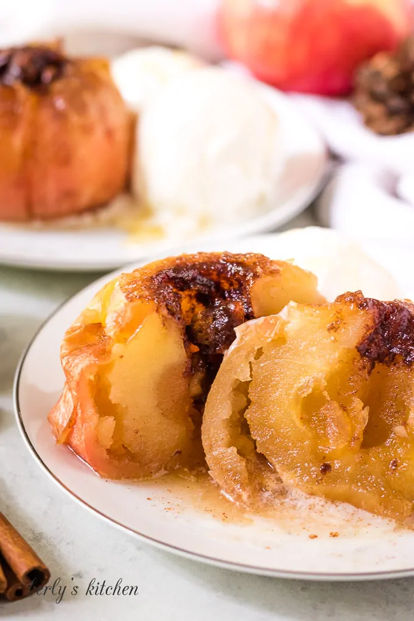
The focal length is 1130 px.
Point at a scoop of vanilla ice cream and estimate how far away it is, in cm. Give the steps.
Location: (209, 149)
Edges: (201, 221), (217, 67)
Size in pixels = sqrt((217 - 201)^2 + (221 - 67)^2) = 155 px
Physical size: about 5.9 cm
Distance = focal length * physical size / size in pixels = 1130 * 5.9 / 155 = 43.0 cm
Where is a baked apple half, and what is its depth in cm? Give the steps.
Location: (161, 357)
Edges: (75, 450), (256, 254)
Size in pixels = sqrt((256 - 75)^2 + (450 - 254)^2) = 267 px
Physical size: about 6.7 cm
Distance = focal length * physical size / size in pixels = 1130 * 6.7 / 267 = 28.4 cm
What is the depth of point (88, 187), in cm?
42.7
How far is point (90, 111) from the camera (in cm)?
41.9
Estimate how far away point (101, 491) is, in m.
0.273
